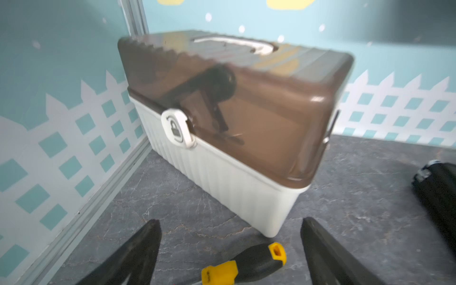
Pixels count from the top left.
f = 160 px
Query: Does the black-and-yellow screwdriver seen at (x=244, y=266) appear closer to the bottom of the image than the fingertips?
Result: yes
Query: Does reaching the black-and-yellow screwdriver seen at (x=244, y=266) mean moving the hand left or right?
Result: right
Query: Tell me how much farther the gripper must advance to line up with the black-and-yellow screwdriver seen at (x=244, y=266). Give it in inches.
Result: 1.7 in
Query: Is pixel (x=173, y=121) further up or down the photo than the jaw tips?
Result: up
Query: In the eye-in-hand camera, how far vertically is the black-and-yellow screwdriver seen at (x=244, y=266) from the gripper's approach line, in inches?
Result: down by 5.0 in
